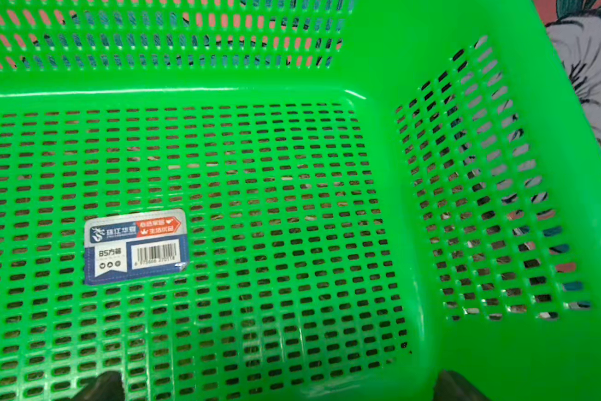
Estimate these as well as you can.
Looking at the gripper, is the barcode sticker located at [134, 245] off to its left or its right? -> left
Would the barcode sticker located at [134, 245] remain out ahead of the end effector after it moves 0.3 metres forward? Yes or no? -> no
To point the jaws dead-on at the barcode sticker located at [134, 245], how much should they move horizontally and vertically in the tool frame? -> 0.095 metres to the left and 0.024 metres down
